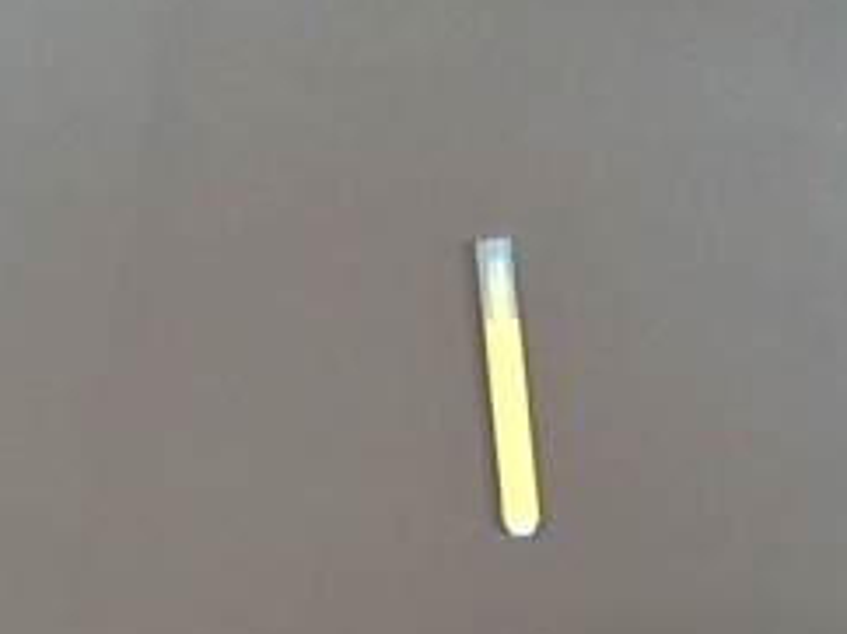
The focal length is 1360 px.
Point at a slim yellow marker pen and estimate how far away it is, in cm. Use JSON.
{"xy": [495, 257], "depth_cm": 59.1}
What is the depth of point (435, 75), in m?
0.579
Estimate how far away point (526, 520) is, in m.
0.614
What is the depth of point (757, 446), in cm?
61.1
